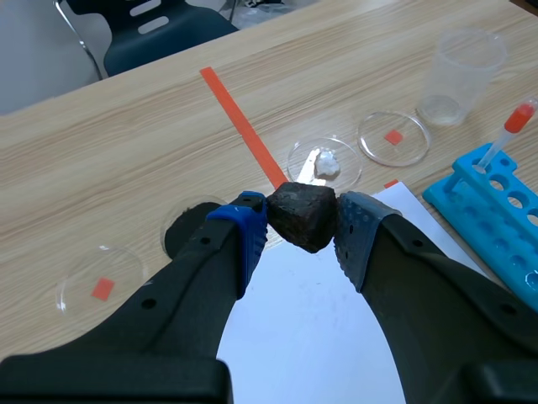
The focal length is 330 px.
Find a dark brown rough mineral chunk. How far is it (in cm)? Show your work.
Location: (301, 209)
Endpoints: (267, 217), (336, 217)
Size in pixels = 336 - 267 = 69 px
True size ~ 2.9 cm
Distance from the camera = focal length * true size / size in pixels = 330 * 2.9 / 69 = 13.9 cm
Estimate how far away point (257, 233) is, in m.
0.130
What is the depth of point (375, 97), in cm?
47.3
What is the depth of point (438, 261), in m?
0.089
